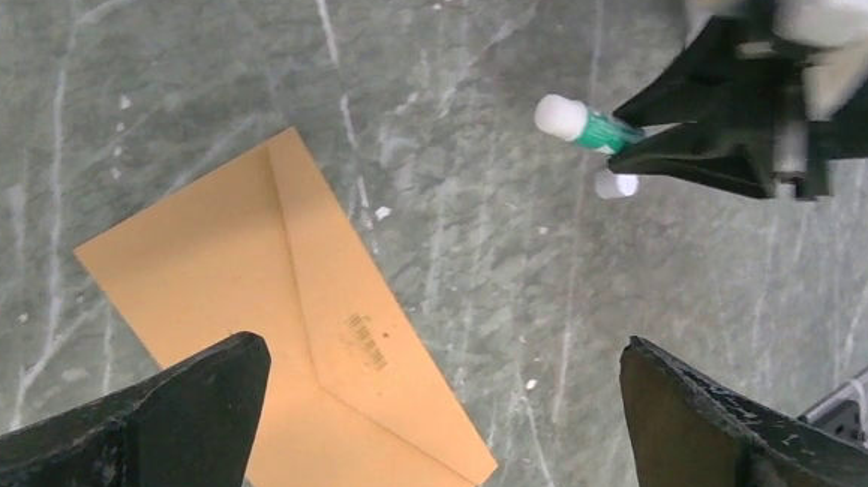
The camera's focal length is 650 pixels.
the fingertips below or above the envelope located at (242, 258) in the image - below
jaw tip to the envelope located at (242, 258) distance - 0.18 m
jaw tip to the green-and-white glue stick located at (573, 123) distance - 0.18 m
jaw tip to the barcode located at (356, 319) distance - 0.19 m
